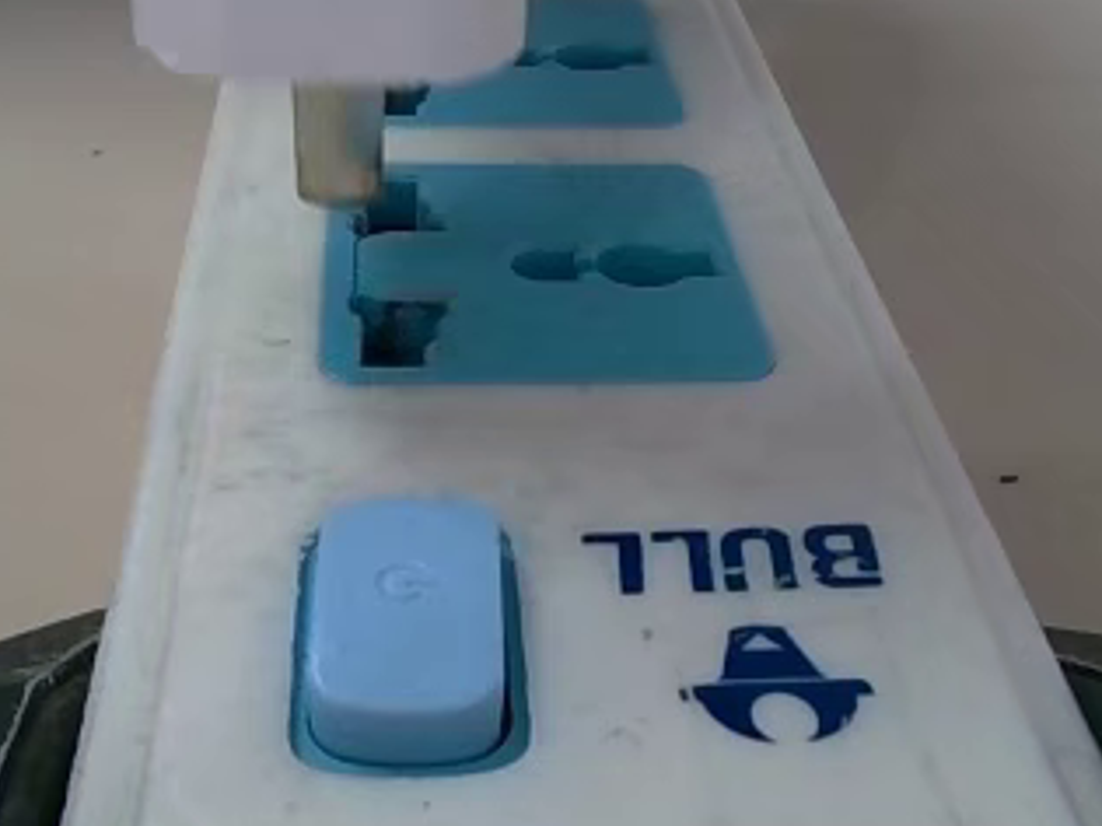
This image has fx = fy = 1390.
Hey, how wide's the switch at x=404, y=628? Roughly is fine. 10 mm
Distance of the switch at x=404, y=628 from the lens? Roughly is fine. 71 mm
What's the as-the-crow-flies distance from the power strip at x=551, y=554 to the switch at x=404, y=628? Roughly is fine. 11 mm
